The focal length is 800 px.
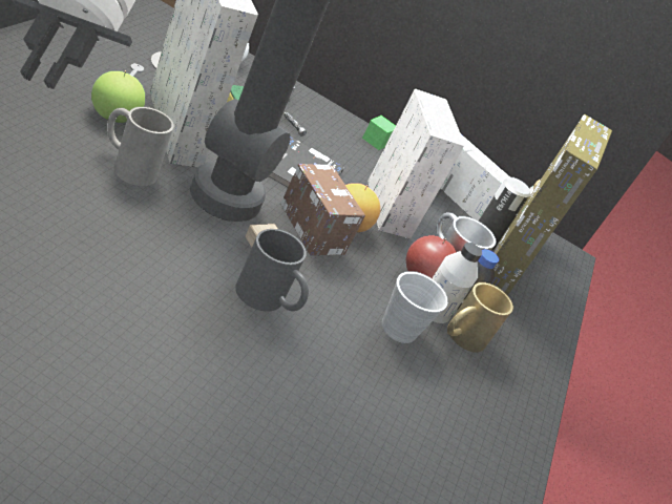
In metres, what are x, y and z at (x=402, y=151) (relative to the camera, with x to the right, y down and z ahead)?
(0.112, -0.169, 1.338)

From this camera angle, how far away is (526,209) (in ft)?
4.103

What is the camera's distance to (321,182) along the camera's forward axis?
1238mm

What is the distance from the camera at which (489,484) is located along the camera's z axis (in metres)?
1.010

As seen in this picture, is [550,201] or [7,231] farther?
[550,201]

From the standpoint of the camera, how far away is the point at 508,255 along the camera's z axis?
4.258 ft

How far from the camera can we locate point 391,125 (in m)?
1.582

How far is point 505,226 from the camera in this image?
141.1 cm

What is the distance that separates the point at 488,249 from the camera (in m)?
1.300

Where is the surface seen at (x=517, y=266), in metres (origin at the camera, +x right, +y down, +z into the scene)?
(0.298, 0.023, 1.300)

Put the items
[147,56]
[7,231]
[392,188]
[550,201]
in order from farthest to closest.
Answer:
[147,56] > [392,188] > [550,201] > [7,231]

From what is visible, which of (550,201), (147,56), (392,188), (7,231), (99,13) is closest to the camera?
(99,13)

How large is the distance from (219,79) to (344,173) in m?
0.347

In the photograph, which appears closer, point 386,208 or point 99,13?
point 99,13

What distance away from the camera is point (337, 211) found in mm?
1192

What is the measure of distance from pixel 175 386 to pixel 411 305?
346 mm

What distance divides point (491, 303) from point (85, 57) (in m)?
0.741

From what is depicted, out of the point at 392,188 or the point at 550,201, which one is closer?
the point at 550,201

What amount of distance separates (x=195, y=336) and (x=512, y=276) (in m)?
0.563

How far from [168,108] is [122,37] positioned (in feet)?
2.014

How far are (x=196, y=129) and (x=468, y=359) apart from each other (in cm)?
54.5

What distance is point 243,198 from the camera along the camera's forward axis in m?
1.210

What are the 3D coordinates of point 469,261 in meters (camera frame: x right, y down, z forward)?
(0.198, 0.015, 1.170)
